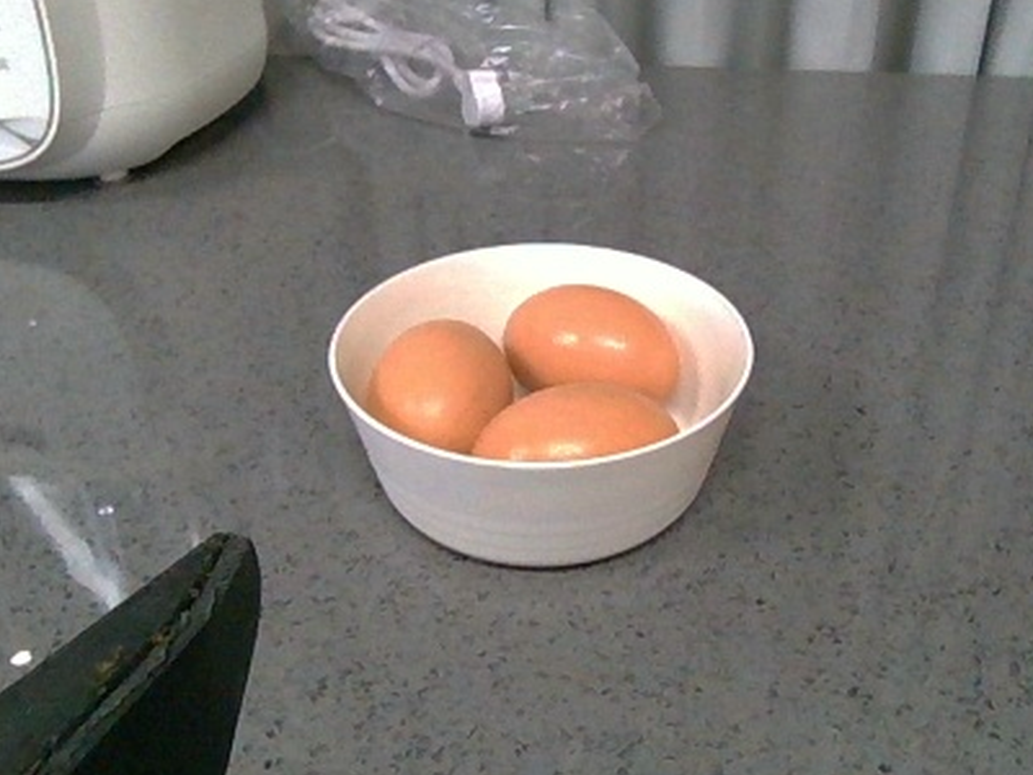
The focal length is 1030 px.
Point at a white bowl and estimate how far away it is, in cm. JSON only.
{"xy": [535, 497], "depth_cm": 25.0}
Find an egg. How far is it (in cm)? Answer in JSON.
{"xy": [590, 339], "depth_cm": 30.8}
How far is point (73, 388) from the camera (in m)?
0.353
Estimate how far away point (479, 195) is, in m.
0.506
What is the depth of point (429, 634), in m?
0.259
